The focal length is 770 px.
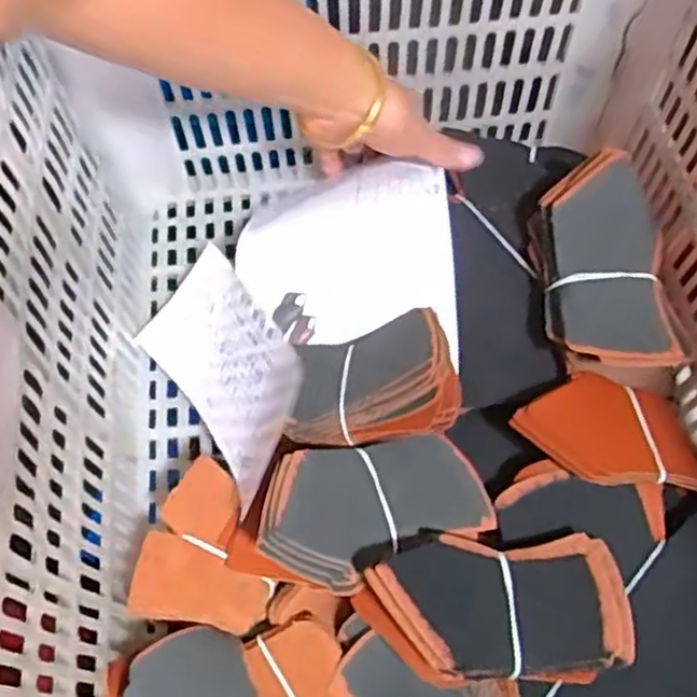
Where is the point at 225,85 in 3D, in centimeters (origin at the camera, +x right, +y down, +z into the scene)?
(-6.7, -14.4, 41.8)

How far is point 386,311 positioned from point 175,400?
0.167m

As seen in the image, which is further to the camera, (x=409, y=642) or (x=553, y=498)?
(x=553, y=498)

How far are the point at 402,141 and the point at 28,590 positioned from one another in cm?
35.0

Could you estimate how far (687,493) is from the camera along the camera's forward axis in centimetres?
50.0

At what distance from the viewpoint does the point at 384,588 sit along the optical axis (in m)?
0.403

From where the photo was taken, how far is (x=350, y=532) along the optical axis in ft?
1.450

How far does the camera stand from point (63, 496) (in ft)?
1.368

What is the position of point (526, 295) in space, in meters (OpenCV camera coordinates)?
(0.125, -0.037, 0.550)

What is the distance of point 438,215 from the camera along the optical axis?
1.756ft

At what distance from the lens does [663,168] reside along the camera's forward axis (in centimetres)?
55.5

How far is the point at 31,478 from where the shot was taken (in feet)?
1.233

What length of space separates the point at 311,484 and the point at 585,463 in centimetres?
16.5

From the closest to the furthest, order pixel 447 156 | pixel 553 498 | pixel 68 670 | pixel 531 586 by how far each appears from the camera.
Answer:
pixel 68 670
pixel 531 586
pixel 553 498
pixel 447 156

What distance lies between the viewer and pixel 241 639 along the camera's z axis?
1.547 feet

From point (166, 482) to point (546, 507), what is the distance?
25.5 centimetres

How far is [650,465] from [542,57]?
307 millimetres

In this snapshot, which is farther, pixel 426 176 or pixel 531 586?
pixel 426 176

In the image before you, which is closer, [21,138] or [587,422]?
[21,138]

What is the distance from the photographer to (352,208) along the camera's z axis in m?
0.547

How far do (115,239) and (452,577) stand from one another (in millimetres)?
332

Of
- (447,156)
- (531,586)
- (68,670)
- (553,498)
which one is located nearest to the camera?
(68,670)

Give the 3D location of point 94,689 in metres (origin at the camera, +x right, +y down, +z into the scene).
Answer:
(-0.138, 0.185, 0.416)
